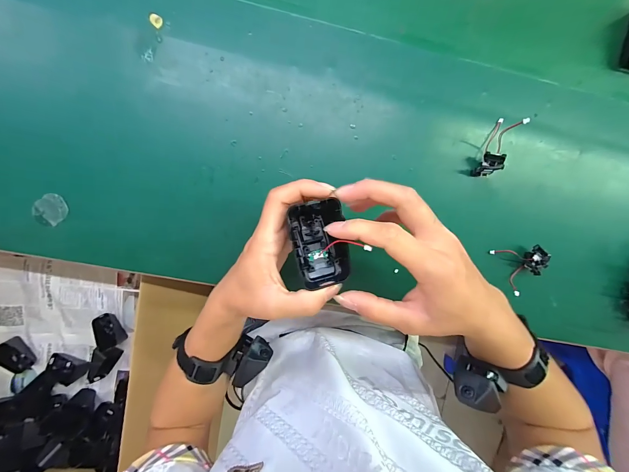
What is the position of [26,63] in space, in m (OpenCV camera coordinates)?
(-0.289, -0.172, 0.282)

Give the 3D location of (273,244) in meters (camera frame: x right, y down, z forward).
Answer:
(-0.032, 0.006, 0.221)

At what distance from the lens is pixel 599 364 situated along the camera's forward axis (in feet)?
2.041

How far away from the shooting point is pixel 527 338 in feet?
0.848

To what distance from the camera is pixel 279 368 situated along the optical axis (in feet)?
1.271

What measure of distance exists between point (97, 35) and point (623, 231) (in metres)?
0.641

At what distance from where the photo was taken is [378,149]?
12.45 inches

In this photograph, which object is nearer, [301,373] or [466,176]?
[466,176]

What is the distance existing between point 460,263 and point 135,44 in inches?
14.15

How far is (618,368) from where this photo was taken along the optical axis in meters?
0.549

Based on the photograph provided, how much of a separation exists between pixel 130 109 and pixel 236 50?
0.125 metres

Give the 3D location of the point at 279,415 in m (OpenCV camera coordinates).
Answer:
(-0.041, 0.210, 0.329)

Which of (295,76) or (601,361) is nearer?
(295,76)

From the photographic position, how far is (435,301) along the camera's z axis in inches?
7.97

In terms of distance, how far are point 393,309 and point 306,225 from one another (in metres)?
0.098

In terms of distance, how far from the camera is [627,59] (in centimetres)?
32.1

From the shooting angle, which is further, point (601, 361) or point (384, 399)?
point (601, 361)

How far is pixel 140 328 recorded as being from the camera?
0.431 m

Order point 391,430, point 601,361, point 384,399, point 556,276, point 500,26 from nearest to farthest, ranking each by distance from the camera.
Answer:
point 391,430
point 384,399
point 556,276
point 601,361
point 500,26

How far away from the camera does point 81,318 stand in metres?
0.578

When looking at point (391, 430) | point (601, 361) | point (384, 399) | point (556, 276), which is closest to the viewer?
point (391, 430)

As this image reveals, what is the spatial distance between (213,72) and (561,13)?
1251mm

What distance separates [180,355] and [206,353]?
0.038 m
